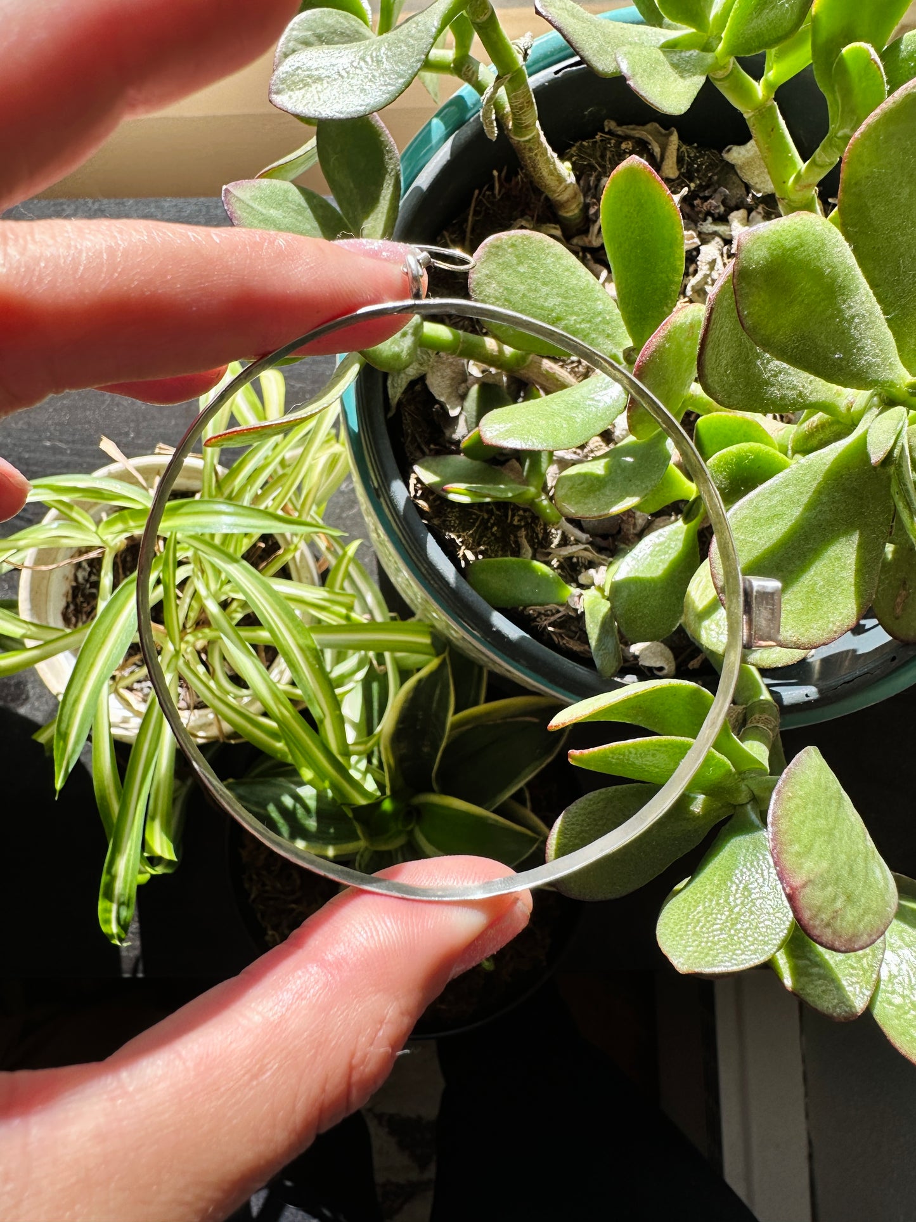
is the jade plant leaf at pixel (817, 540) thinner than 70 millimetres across yes
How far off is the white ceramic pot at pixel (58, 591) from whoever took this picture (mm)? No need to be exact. 385 millimetres
